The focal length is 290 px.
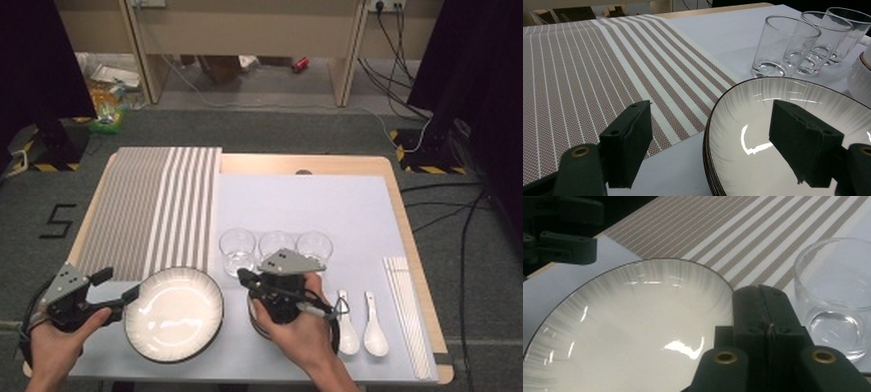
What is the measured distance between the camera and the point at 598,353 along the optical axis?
0.934 feet

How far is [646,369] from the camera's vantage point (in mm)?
270

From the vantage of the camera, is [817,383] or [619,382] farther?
[619,382]

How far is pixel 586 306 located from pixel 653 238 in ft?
0.516

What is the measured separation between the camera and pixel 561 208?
29.8 centimetres

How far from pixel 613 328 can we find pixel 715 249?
158mm

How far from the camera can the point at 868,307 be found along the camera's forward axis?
17.2 centimetres

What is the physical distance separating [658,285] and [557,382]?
12.3cm

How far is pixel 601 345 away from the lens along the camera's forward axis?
0.290 meters

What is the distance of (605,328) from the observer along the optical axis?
29.9 centimetres

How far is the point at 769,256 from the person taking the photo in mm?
342

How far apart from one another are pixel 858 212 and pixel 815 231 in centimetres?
6.9

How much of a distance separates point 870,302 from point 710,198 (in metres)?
0.313

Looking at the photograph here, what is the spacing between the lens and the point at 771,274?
1.057 feet

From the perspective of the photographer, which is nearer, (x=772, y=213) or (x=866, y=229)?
(x=866, y=229)

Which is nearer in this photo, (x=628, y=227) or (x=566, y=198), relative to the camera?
(x=566, y=198)

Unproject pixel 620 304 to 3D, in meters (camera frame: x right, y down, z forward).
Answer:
(-0.077, 0.010, 0.308)

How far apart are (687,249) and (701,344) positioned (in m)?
0.158

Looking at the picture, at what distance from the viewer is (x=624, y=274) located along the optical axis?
0.309 metres

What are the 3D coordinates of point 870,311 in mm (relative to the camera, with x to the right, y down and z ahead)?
(109, 11, 172)

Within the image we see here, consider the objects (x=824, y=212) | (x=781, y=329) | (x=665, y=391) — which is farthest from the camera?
(x=824, y=212)

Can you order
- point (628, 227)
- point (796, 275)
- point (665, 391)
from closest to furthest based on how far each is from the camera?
point (796, 275) → point (665, 391) → point (628, 227)

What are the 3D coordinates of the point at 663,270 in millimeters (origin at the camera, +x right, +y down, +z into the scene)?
(-34, -24, 308)
